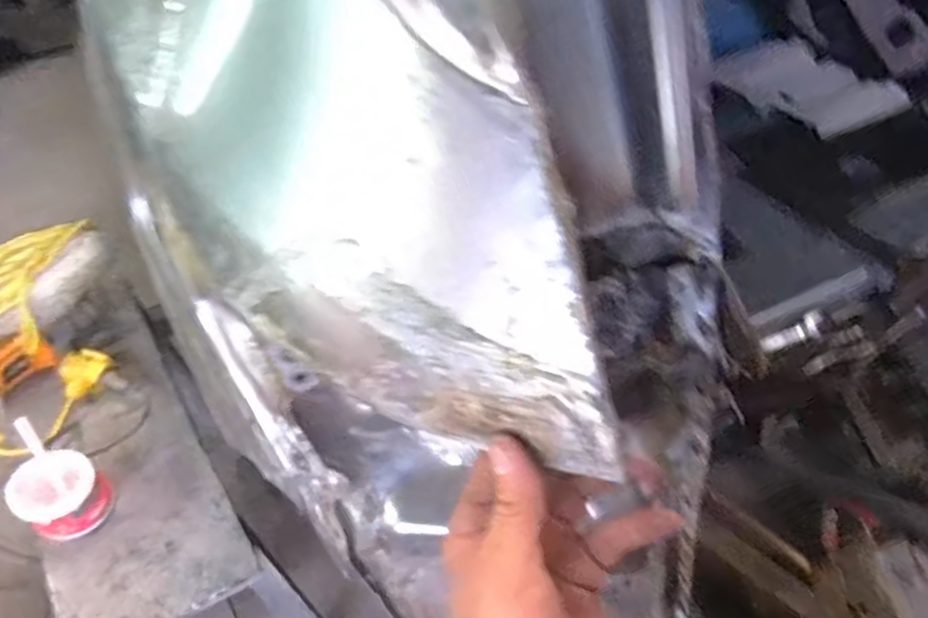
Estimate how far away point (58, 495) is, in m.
0.886
